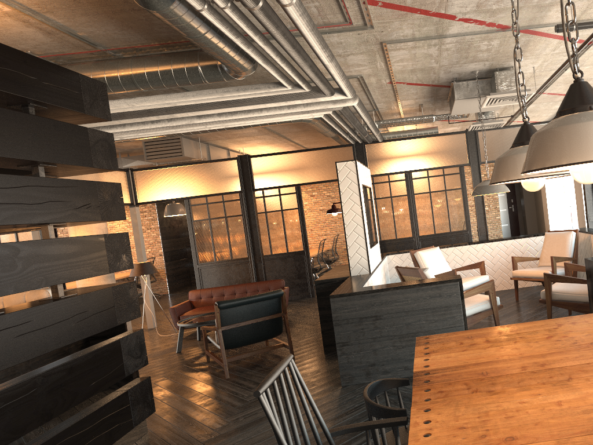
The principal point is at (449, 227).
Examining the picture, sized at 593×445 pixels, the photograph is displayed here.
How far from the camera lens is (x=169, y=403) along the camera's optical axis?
4.40 m

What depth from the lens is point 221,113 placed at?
5172 millimetres

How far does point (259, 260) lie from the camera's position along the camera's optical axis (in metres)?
8.34

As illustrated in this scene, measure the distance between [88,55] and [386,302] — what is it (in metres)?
3.25

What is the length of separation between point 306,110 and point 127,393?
321 cm

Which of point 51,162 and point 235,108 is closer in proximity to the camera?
point 51,162

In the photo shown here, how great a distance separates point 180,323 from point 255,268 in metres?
2.01

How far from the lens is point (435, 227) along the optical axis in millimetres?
9527

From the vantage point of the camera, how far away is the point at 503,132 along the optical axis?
27.8ft

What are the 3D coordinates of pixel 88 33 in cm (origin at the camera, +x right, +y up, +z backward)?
(-273, 146, -363)

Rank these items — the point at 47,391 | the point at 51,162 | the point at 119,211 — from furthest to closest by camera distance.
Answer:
1. the point at 119,211
2. the point at 51,162
3. the point at 47,391

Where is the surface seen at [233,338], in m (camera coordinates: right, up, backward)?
(-2.28, -1.17, -5.10)

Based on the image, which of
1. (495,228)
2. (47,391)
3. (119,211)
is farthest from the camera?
(495,228)

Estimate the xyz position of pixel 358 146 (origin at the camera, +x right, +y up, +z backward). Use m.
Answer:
(-1.57, 1.39, -8.35)

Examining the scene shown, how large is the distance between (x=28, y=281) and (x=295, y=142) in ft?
23.7

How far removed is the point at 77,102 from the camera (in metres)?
3.38

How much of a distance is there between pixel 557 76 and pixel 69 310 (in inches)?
237

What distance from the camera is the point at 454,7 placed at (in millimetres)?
3985

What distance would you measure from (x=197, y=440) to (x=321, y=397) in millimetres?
948

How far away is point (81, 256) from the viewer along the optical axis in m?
3.24

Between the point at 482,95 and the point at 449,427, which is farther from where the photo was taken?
the point at 482,95

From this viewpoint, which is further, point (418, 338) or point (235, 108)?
point (235, 108)

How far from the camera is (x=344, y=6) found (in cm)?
367
